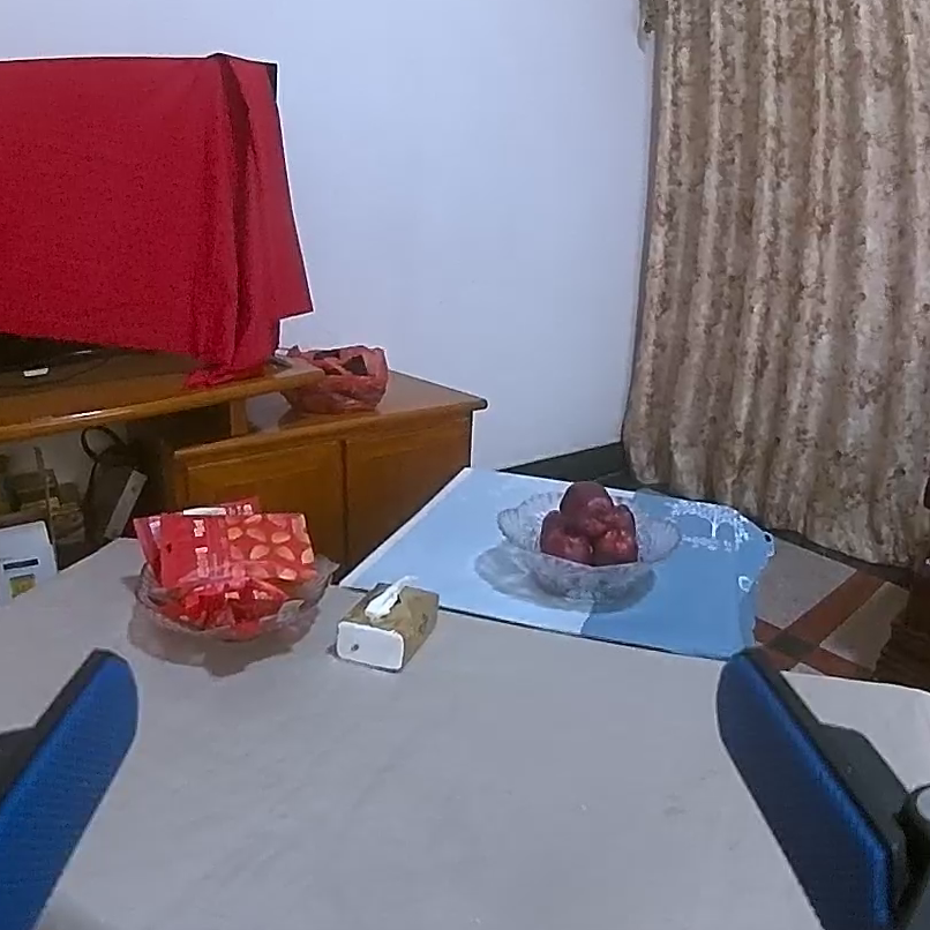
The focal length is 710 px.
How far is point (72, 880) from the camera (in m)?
0.48
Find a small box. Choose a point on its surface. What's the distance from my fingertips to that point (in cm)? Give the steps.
Where the fingertips would meet: pixel (427, 648), depth ≈ 13.1 cm
Small box: pixel (381, 635), depth ≈ 81.4 cm
Ahead = object depth - fingertip depth = 81.4 - 13.1 = 68.3 cm
Right of the fingertips ≈ -5.5 cm
Down from the fingertips ≈ 16.6 cm
Total distance = √(ahead² + right² + down²) = √(68.3² + (-5.5)² + 16.6²) = 70.5 cm
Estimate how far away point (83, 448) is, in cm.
158.0
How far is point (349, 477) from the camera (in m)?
1.66
